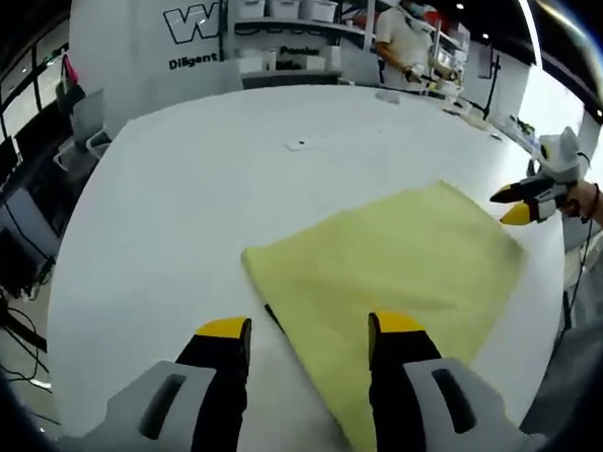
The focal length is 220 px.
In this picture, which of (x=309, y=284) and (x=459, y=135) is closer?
(x=309, y=284)

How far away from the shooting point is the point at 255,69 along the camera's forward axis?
1506 millimetres

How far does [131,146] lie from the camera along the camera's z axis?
407mm

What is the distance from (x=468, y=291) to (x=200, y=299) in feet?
0.944

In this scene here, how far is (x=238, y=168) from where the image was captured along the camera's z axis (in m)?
0.321

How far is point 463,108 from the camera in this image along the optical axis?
1.233 metres

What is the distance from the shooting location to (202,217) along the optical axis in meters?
0.246

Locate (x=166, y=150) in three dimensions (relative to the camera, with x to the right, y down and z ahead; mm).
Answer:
(-289, -160, 374)

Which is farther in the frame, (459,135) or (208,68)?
(208,68)

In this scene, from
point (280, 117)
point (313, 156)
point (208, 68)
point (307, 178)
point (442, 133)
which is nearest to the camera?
point (307, 178)

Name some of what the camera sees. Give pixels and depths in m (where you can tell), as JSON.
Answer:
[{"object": "person", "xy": [400, 39]}, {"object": "broad white bench", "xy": [194, 179], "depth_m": 0.299}]

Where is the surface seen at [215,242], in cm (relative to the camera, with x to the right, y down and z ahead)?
(-9.4, 1.9, 22.1)

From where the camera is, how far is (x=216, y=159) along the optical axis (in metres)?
0.341

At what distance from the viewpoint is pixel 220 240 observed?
0.735ft

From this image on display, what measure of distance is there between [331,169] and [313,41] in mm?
2761

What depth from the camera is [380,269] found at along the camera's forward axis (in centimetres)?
20.5

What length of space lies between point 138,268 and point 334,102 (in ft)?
2.333

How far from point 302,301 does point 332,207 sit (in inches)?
5.28
